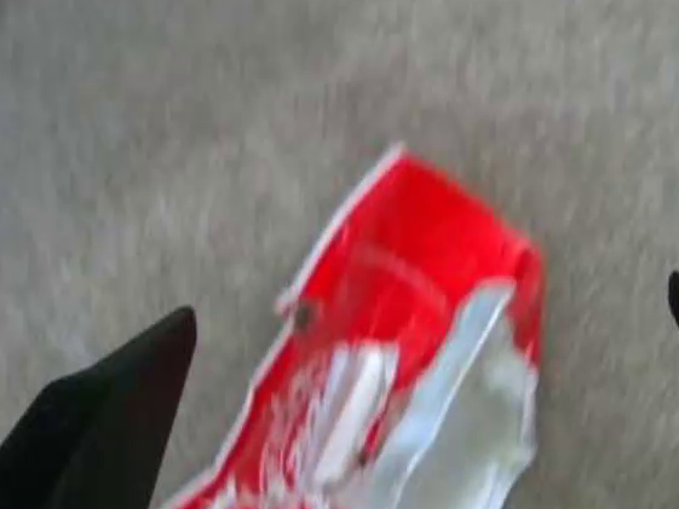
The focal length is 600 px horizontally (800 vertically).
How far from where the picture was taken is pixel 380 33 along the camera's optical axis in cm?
26.1

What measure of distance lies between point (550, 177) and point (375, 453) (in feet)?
0.397

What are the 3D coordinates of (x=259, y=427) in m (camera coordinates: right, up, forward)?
(-0.022, -0.037, 0.172)

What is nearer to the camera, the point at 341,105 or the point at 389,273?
the point at 389,273

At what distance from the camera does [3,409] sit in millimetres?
214

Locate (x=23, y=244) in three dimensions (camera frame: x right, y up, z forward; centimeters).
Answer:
(-12.0, 0.3, 23.8)

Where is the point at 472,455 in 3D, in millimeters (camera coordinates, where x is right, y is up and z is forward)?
(38, -43, 169)

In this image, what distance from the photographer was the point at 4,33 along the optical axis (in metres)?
0.282

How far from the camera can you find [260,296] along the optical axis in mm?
220

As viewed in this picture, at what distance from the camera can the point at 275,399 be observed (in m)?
0.174

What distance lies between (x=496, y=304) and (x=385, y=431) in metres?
0.041

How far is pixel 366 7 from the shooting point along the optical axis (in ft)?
0.880

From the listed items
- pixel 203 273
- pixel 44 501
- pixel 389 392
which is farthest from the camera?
pixel 203 273

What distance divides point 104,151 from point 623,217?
0.676ft

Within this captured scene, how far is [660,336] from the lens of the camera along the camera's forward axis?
0.199 meters

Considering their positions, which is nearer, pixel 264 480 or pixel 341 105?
pixel 264 480

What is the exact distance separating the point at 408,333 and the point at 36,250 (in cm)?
15.2

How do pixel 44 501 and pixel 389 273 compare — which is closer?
pixel 44 501

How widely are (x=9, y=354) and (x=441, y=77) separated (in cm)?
18.2

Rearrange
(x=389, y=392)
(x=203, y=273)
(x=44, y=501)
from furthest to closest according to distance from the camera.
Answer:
(x=203, y=273) > (x=389, y=392) > (x=44, y=501)

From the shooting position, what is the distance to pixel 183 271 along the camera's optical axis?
0.227 metres

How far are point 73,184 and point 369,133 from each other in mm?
119

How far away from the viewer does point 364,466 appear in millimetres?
151
